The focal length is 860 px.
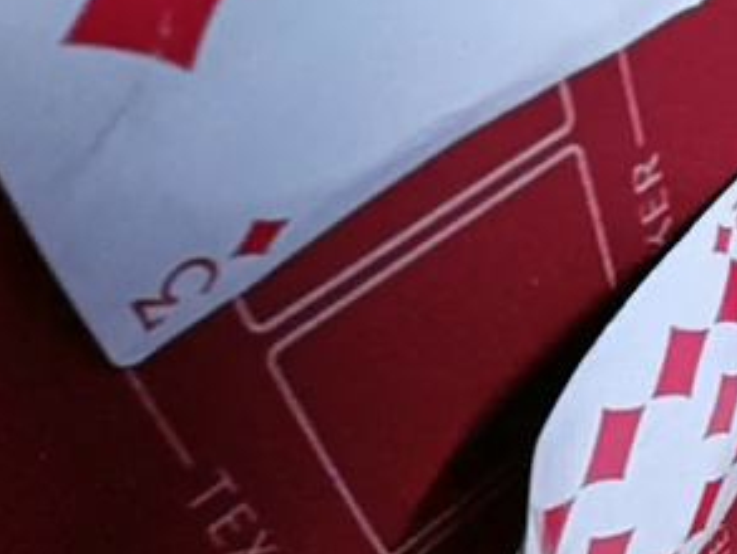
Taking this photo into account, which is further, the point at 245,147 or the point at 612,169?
the point at 612,169

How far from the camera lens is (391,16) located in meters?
0.072

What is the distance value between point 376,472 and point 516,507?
0.086 feet

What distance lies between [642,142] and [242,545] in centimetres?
7.0

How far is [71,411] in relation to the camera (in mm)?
76

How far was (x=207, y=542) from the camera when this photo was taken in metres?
0.088

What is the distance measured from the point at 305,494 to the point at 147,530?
0.018 meters

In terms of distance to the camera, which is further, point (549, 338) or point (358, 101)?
point (549, 338)

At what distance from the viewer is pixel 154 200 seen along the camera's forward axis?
0.220ft

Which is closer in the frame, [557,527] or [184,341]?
[184,341]

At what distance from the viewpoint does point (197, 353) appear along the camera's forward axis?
8.1 cm

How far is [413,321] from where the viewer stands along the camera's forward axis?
3.71 inches

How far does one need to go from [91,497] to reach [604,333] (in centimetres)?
6.3

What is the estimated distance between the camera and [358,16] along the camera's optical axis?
2.76 inches

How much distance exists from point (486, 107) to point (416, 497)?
0.048m

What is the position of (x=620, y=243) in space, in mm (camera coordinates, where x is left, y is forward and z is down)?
(-33, 109, -4)

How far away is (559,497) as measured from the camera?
102mm

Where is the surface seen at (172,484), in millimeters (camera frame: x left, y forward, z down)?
(20, 84, 21)

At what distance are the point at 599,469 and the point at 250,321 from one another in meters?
0.051

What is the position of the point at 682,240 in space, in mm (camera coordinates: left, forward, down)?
(-43, 111, -4)

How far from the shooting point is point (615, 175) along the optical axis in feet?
0.343
